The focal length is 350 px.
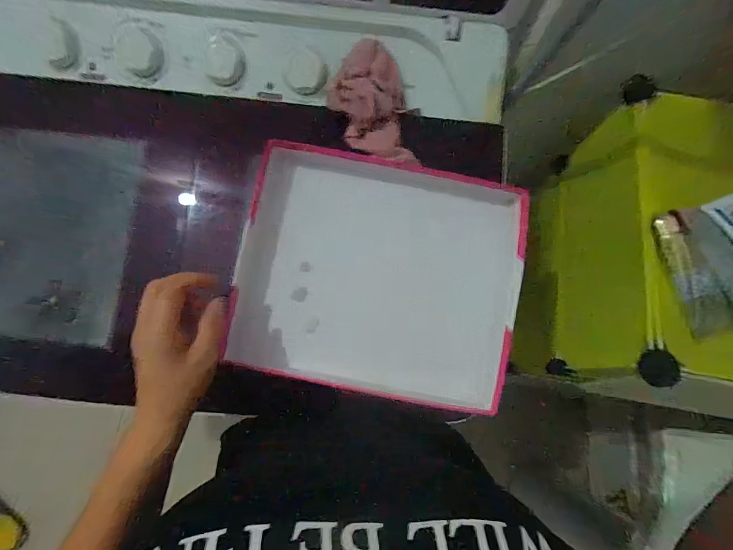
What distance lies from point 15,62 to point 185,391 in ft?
1.63

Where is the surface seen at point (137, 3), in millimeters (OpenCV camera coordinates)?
(-280, -332, 433)

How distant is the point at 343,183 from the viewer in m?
0.42

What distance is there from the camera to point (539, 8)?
43.2 centimetres

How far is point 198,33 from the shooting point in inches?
17.56

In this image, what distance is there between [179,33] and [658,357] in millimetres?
674

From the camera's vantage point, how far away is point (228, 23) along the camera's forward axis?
44.6 cm

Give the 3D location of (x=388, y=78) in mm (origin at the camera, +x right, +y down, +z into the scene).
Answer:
(27, -237, 428)

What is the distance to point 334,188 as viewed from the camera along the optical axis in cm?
42.2

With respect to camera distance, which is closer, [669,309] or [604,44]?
[669,309]

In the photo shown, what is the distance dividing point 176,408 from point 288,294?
167 millimetres

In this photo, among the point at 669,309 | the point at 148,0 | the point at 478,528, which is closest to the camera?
the point at 478,528

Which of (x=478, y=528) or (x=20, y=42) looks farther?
(x=20, y=42)

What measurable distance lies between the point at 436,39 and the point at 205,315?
426 millimetres

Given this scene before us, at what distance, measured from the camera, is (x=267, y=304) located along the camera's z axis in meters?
0.41

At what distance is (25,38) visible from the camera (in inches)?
17.40

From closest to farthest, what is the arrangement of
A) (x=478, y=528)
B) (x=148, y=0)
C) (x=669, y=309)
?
1. (x=478, y=528)
2. (x=669, y=309)
3. (x=148, y=0)

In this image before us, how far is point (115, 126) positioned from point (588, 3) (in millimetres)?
596

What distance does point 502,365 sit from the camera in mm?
380

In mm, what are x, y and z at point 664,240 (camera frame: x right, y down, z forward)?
(328, -37, 390)

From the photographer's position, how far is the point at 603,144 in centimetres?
46.8

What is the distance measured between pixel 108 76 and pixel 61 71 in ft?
0.20
